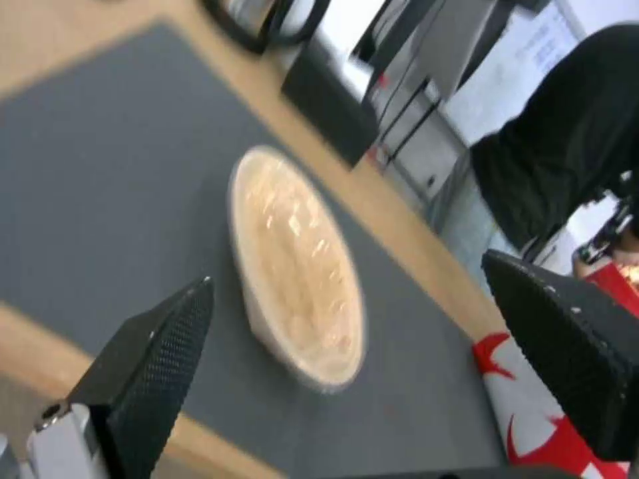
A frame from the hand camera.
The spot at pixel [600, 172] is farther from the camera than the spot at pixel [51, 292] by 77.3 centimeters.
The spot at pixel [349, 219] is farther from the camera than the spot at pixel [43, 228] by 35.2 centimeters.
The spot at pixel [156, 77] is farther from the camera than the spot at pixel [269, 320] by 12.8 centimeters.
The spot at pixel [237, 365] has a depth from the camera of 28.0 centimeters.
As the crow flies, the spot at pixel [600, 172] to the spot at pixel [349, 219] is 90.5 centimeters.
The Euclidean distance from the spot at pixel [51, 292] to the spot at pixel [43, 228] measures 3.8 centimeters.
